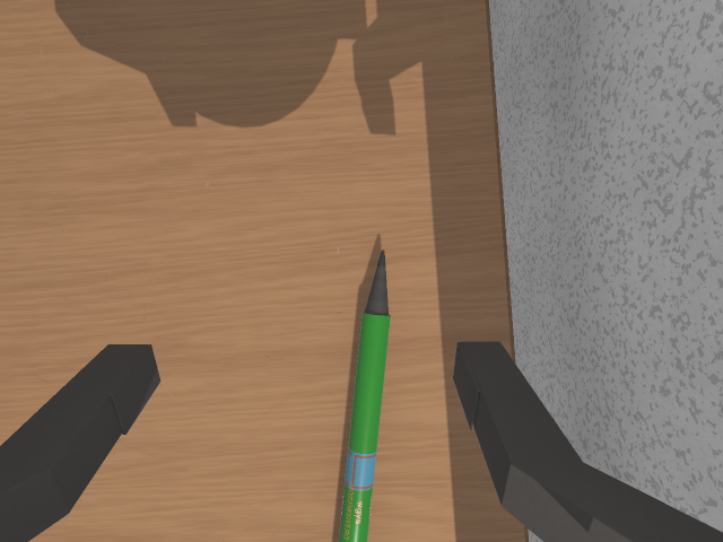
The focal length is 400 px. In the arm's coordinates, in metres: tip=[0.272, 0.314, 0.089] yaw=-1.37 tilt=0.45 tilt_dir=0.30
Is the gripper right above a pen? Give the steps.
Pen: at (366, 411)
Spot straight below the gripper: (336, 323)
Gap right in the image ≈ 0.011 m
Gap up in the image ≈ -0.029 m
Image right, in the arm's axes = (cos(yaw), sin(yaw)) = (cos(-1.37), sin(-1.37)) = (0.199, -0.980)
Image up, in the arm's axes = (-sin(yaw), cos(yaw)) = (0.980, 0.199)
Move = gap right * image right + gap up * image up = 0.011 * (0.199, -0.980) + (-0.029) * (0.980, 0.199) = (-0.026, -0.017) m
Goal = tip + move = (0.272, 0.314) + (-0.026, -0.017) = (0.246, 0.297) m
Distance to move = sqrt((-0.026)^2 + (-0.017)^2) = 0.031 m
Lined up (within 0.02 m)? 0.031 >= 0.02, so no
